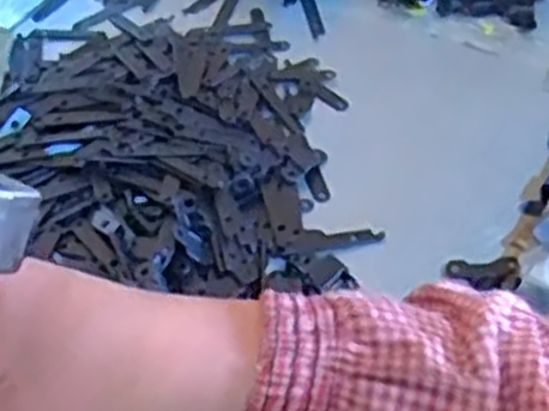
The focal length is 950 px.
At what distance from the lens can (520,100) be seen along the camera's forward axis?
536 millimetres

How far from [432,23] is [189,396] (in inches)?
14.51

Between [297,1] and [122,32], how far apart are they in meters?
0.115

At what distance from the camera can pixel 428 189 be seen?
0.483 metres

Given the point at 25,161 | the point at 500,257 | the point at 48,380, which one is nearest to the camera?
the point at 48,380

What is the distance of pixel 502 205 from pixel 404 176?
0.051 meters

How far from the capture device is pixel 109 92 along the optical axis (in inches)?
20.92

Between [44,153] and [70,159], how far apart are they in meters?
0.019

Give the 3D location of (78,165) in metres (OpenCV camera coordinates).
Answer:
(-0.102, -0.021, 0.489)

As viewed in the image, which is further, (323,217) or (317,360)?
(323,217)

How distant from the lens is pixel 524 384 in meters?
0.299

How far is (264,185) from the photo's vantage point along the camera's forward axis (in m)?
0.480

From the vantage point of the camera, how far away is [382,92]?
54.2 centimetres

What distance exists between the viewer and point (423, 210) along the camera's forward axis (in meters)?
0.473

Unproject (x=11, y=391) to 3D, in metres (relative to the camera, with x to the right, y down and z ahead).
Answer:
(-0.081, 0.057, 0.290)

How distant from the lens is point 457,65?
0.561 m

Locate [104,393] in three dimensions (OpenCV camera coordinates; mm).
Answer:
(-52, 58, 292)

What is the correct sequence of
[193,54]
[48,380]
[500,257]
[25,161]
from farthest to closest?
[193,54] > [25,161] > [500,257] > [48,380]

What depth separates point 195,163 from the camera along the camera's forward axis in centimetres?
48.8

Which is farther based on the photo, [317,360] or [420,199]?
[420,199]

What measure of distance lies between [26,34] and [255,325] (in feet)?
1.220

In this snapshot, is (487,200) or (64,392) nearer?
(64,392)

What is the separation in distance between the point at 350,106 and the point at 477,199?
95mm
